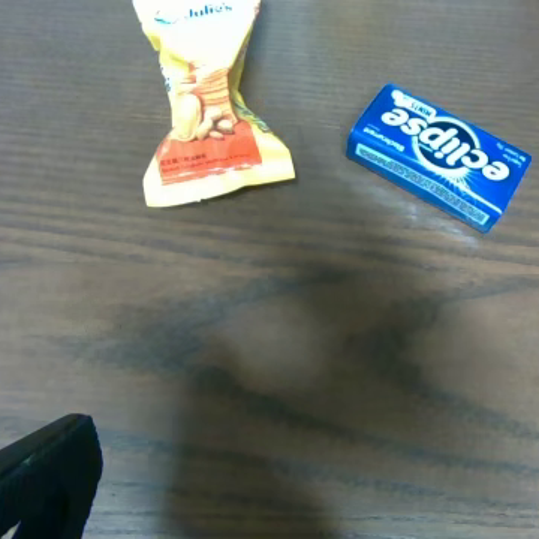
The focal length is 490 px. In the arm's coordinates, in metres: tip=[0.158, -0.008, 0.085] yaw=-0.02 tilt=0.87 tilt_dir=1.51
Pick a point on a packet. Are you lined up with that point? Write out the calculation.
Packet: at (204, 105)
Spot straight below the gripper: (304, 461)
Gap right in the image ≈ -0.047 m
Gap up in the image ≈ 0.141 m
Image right, in the arm's axes = (cos(yaw), sin(yaw)) = (cos(-0.02), sin(-0.02)) = (1.000, -0.020)
Image up, in the arm's axes = (-sin(yaw), cos(yaw)) = (0.020, 1.000)
Move = gap right × image right + gap up × image up = -0.047 × (1.000, -0.020) + 0.141 × (0.020, 1.000) = (-0.044, 0.142) m
Target = tip + move = (0.158, -0.008) + (-0.044, 0.142) = (0.114, 0.134) m
Distance to move = √((-0.044)² + 0.142²) = 0.149 m
Lined up (within 0.02 m)? 0.149 ≥ 0.02, so no
